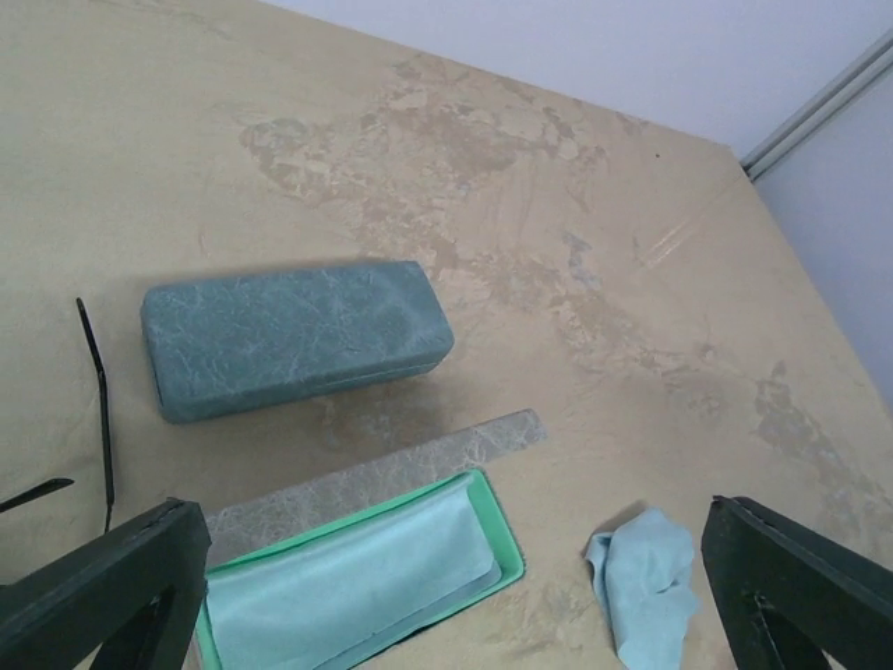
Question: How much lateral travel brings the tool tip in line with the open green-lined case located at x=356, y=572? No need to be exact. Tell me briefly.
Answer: Close to 48 millimeters left.

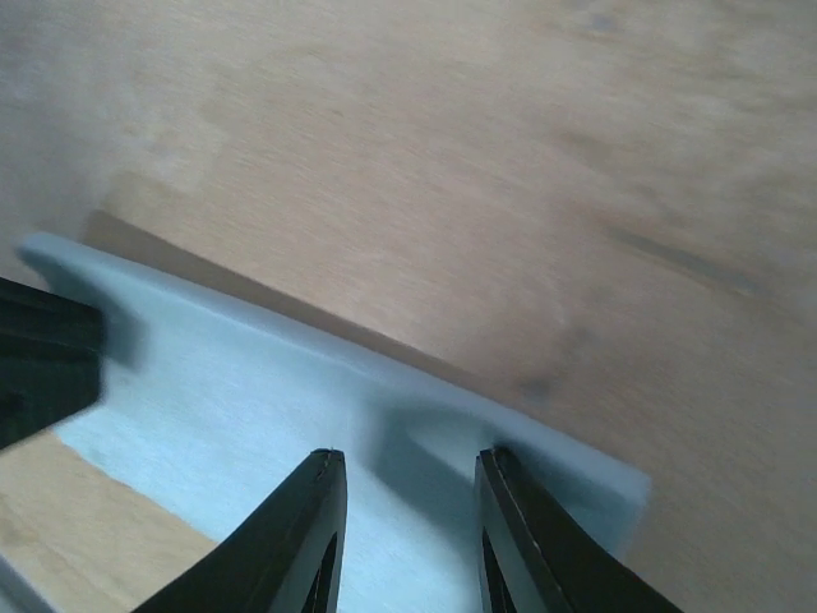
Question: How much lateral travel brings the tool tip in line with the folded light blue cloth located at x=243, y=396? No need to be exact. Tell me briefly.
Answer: Close to 40 millimeters left.

